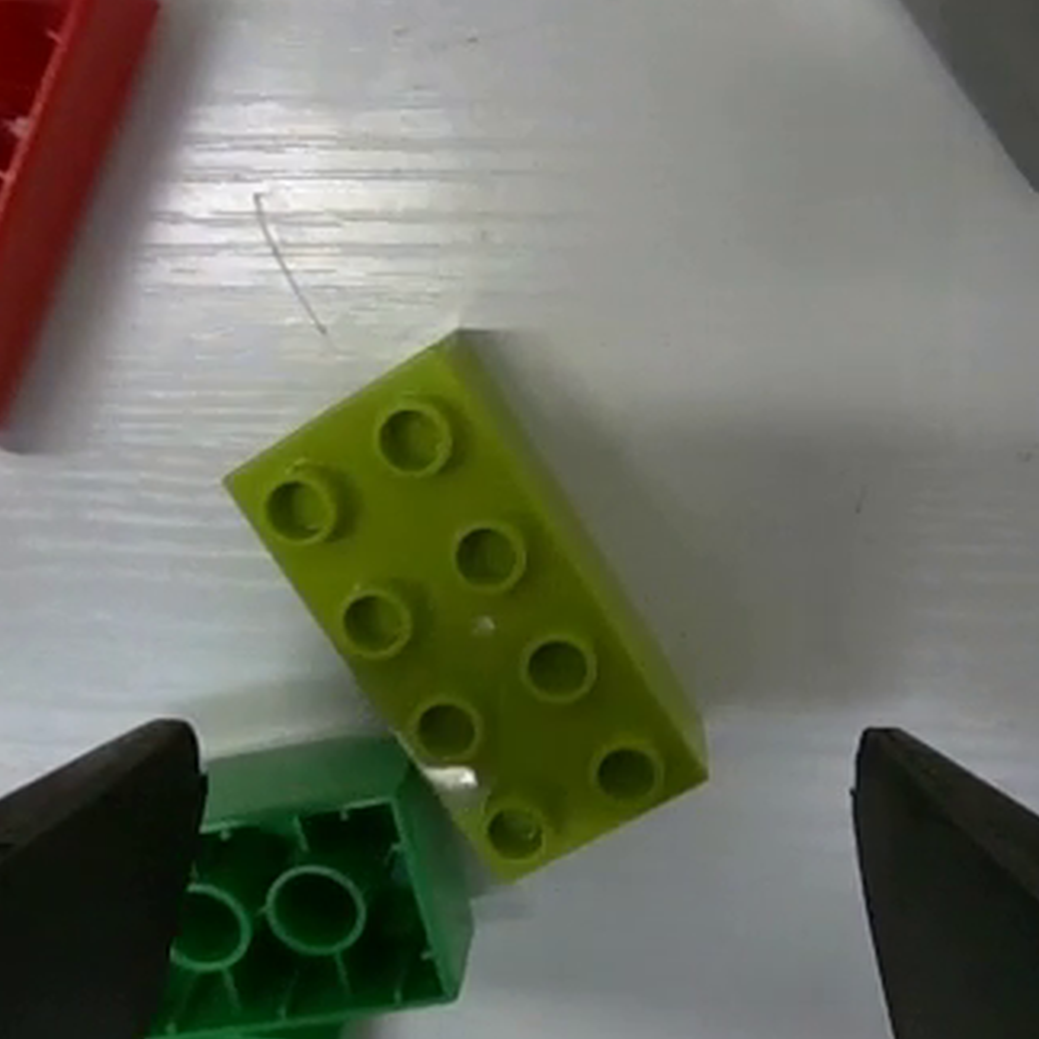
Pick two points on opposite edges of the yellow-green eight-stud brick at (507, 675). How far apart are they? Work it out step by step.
Real size: about 6.3 cm
Edges: (345, 398), (601, 836)
Size in pixels = sqrt((601 - 345)^2 + (836 - 398)^2) = 507 px
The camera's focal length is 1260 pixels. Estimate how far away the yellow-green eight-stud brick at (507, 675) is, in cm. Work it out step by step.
Depth = focal length * real size / size in pixels = 1260 * 6.3 / 507 = 15.7 cm
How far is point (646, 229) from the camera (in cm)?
15.6
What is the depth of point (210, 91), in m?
0.15
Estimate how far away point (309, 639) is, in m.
0.17
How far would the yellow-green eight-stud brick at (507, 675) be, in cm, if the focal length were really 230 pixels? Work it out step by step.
Depth = focal length * real size / size in pixels = 230 * 6.3 / 507 = 2.9 cm
